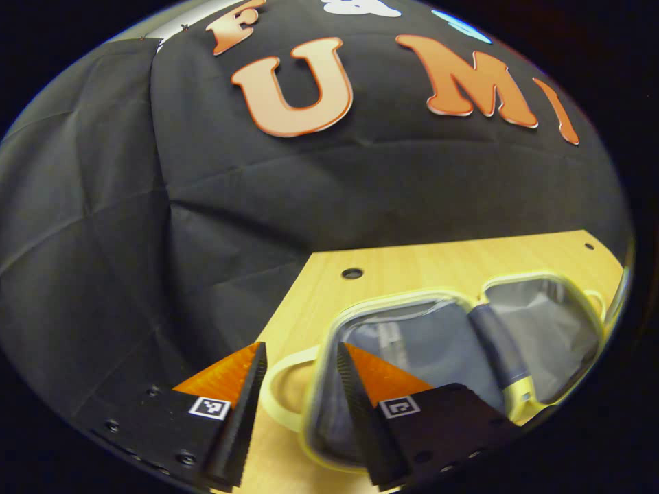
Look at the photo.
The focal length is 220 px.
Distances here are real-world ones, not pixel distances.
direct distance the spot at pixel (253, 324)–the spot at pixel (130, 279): 44 cm
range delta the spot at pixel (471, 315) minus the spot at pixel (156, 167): -23 cm
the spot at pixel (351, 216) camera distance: 59 cm
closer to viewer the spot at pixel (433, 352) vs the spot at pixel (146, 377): The spot at pixel (433, 352)
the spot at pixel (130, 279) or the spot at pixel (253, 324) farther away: The spot at pixel (253, 324)
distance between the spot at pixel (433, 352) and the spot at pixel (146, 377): 68 cm
